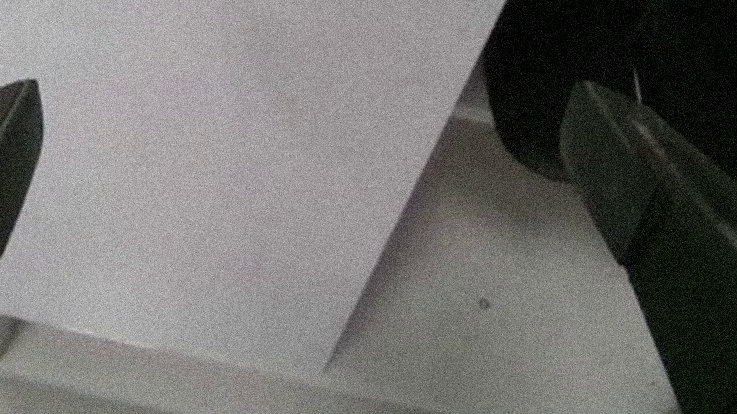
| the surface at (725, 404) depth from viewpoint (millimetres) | 93 |
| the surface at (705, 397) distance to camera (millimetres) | 97 |
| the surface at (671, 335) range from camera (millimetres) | 104 |
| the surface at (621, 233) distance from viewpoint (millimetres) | 114 |
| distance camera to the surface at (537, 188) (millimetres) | 581 |
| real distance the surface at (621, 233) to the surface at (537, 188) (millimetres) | 477 |
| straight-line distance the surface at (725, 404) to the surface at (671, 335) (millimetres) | 13 |
